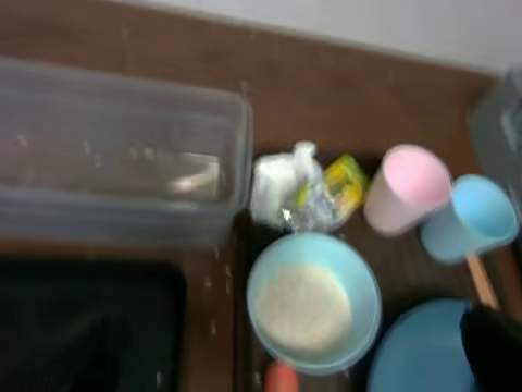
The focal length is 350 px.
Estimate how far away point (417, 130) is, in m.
0.528
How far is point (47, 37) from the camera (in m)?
0.461
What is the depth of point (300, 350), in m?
0.312
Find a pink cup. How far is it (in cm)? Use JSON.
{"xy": [415, 169], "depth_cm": 38.6}
